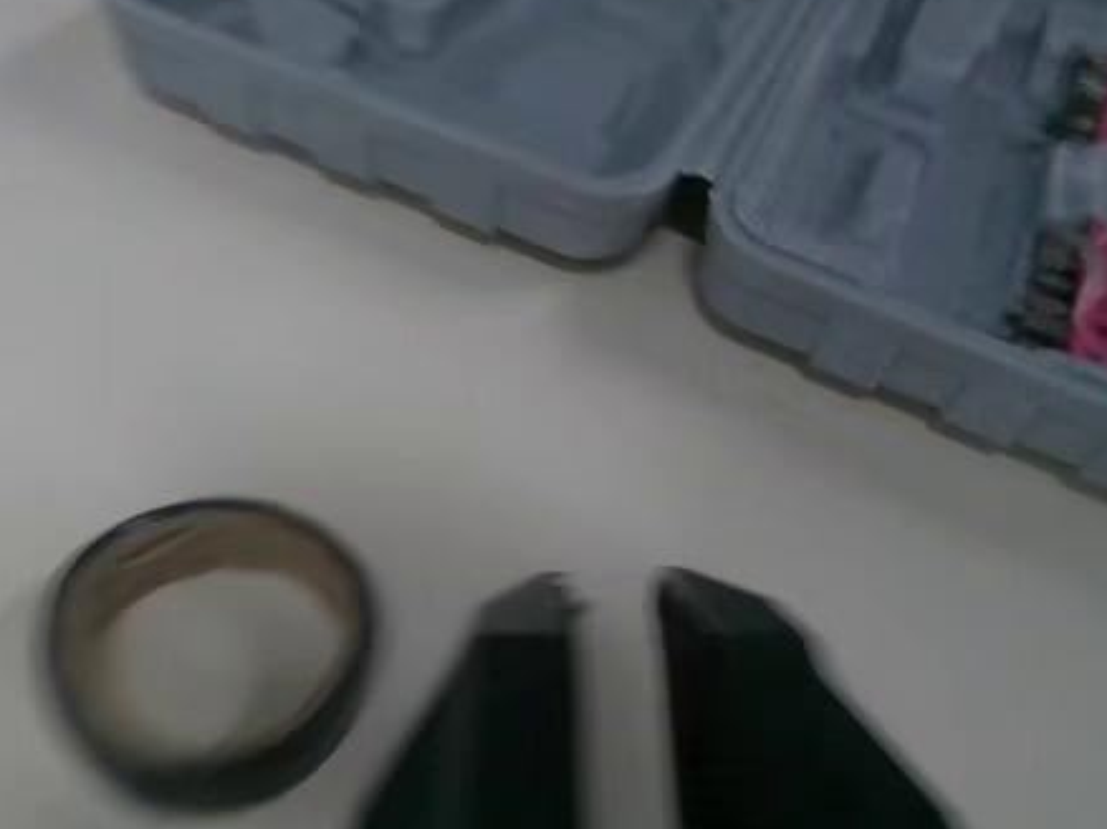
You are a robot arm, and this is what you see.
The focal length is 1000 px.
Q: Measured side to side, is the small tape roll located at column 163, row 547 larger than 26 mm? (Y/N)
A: Y
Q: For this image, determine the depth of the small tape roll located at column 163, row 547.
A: 14.1 cm
